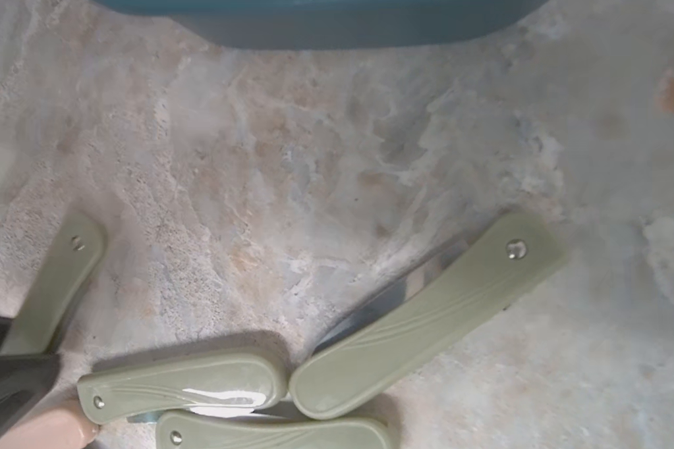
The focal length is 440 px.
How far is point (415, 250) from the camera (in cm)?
15.7
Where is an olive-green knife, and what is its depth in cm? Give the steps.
Pixel: (472, 280)
Edges: (295, 402), (545, 227)
Span in the image = √((545 − 295)² + (402 − 227)²) = 305 px
Actual span ≈ 10.3 cm
Distance = focal length × actual span / span in the image = 440 × 10.3 / 305 = 14.9 cm
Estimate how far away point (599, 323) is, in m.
0.139
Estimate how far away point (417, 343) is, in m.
0.151
